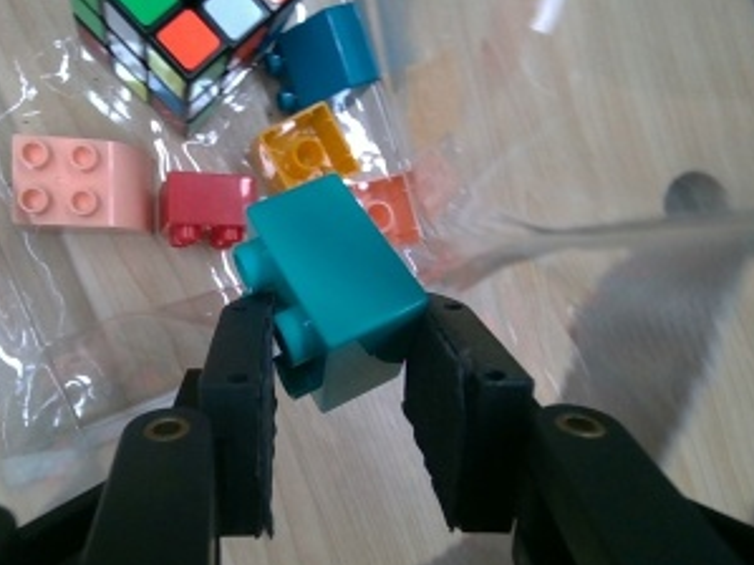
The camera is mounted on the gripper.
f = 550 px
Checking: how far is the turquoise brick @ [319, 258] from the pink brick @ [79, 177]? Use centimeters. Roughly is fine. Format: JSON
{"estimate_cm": 14}

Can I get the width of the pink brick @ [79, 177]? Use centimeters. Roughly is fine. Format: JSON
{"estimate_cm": 3}

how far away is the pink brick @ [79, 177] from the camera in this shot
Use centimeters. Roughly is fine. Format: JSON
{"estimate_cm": 20}

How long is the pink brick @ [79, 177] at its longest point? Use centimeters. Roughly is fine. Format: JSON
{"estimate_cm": 5}

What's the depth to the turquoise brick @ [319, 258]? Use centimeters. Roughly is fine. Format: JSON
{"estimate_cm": 9}

